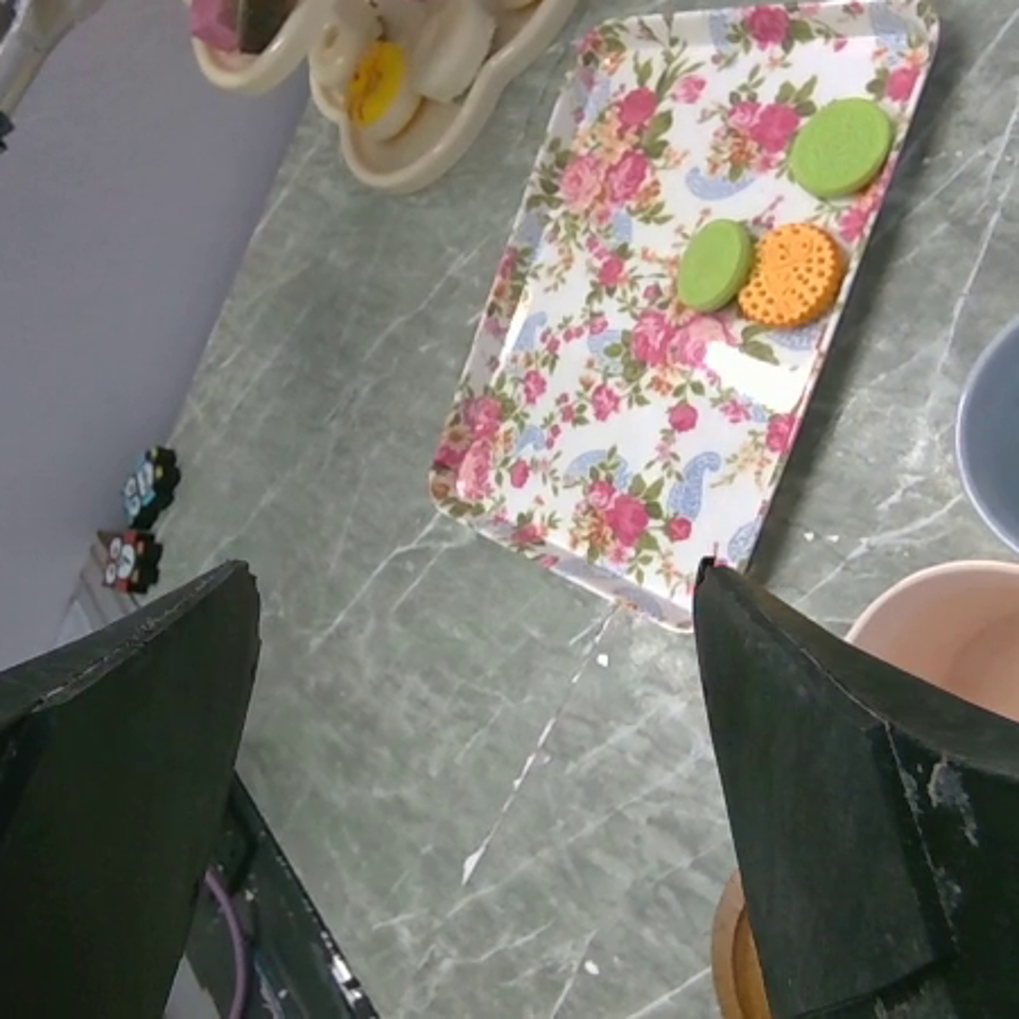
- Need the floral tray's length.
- That's around 0.297 meters.
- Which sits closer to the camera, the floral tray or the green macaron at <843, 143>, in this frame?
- The green macaron is closer.
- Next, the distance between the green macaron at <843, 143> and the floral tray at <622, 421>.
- Just about 0.164 meters.
